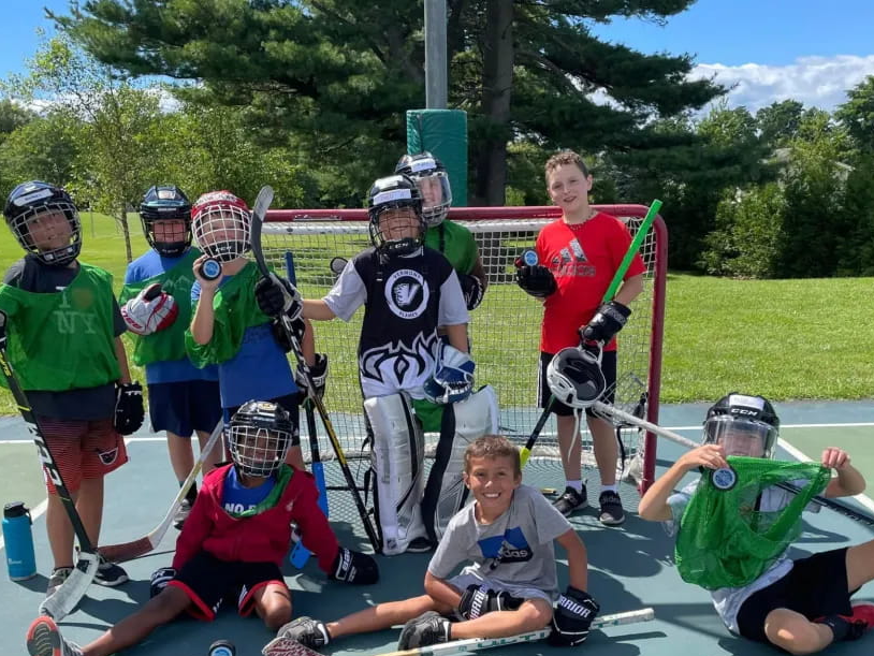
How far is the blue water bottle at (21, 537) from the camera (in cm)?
370.1
